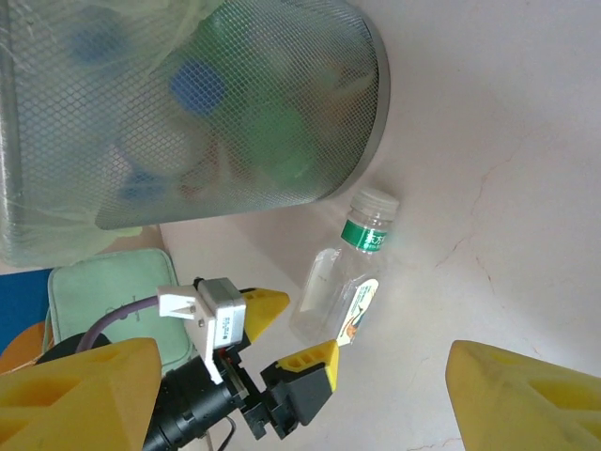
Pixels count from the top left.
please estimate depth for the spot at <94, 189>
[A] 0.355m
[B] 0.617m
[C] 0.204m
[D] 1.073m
C
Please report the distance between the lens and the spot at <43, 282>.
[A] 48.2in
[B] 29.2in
B
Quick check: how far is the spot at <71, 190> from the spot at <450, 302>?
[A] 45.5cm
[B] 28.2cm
B
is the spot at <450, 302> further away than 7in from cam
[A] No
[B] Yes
B
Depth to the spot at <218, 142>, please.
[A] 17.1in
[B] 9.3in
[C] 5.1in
B
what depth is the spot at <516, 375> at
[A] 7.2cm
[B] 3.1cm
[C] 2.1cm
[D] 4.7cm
A
